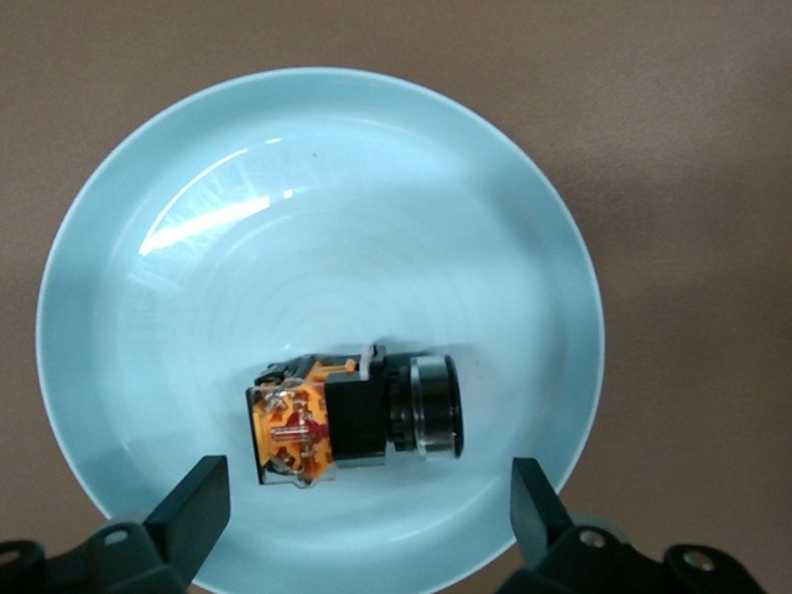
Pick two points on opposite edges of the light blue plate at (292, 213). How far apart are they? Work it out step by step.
True size: about 18.5 cm
Edges: (37, 331), (603, 331)
Size in the image = 603 - 37 = 566 px
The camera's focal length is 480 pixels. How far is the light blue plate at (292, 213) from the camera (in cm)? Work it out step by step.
Depth = focal length * true size / size in the image = 480 * 18.5 / 566 = 15.7 cm
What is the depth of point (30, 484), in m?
0.183
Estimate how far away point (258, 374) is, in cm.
17.4
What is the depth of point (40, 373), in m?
0.151
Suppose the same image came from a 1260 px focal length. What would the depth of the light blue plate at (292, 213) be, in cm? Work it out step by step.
Depth = focal length * true size / size in the image = 1260 * 18.5 / 566 = 41.2 cm
